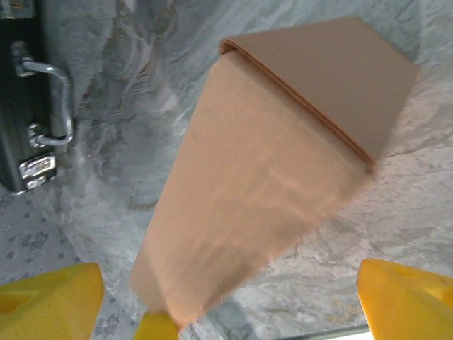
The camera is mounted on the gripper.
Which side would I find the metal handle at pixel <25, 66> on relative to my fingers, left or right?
The metal handle at pixel <25, 66>? left.
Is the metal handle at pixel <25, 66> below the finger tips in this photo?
No.
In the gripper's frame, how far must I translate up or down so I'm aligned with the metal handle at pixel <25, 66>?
Move 5.0 cm up.
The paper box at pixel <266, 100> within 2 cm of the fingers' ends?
no
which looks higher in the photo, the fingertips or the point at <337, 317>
In the photo, the fingertips appear higher than the point at <337, 317>.
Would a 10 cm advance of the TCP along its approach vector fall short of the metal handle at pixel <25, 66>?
yes
